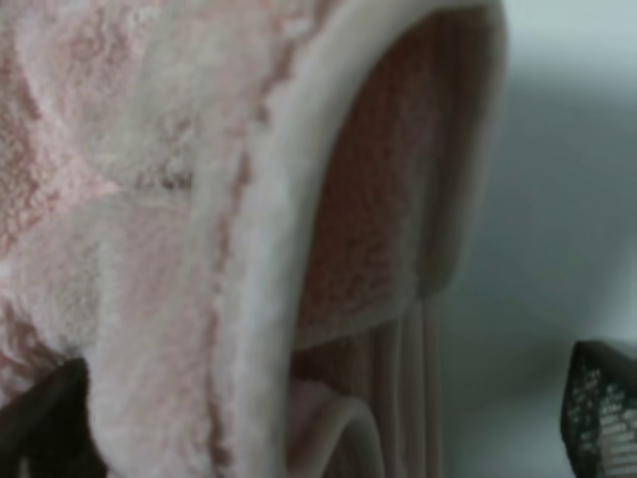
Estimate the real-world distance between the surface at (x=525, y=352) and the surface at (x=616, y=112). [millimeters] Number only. 52
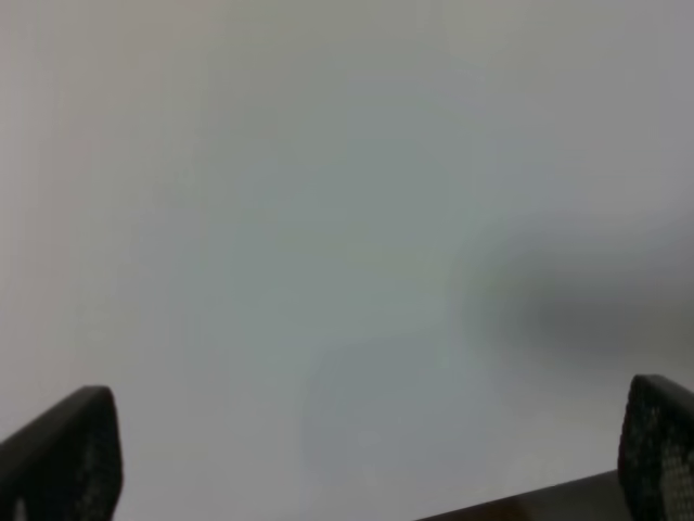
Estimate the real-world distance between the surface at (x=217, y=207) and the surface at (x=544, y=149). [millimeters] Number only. 160
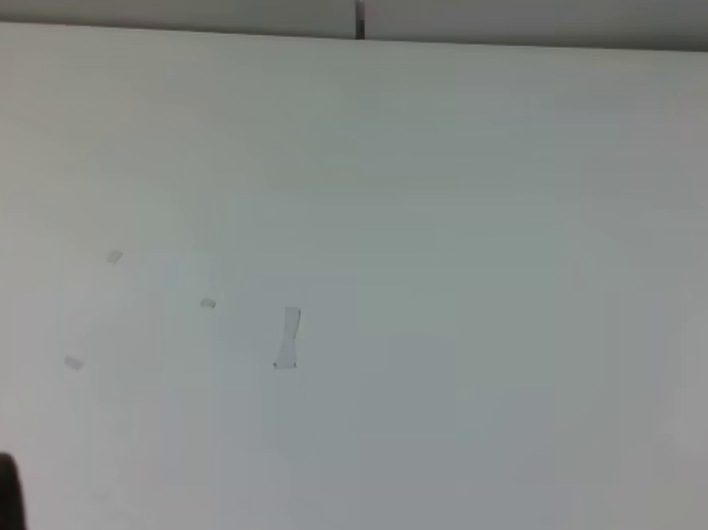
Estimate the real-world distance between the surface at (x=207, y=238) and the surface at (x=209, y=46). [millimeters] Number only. 230
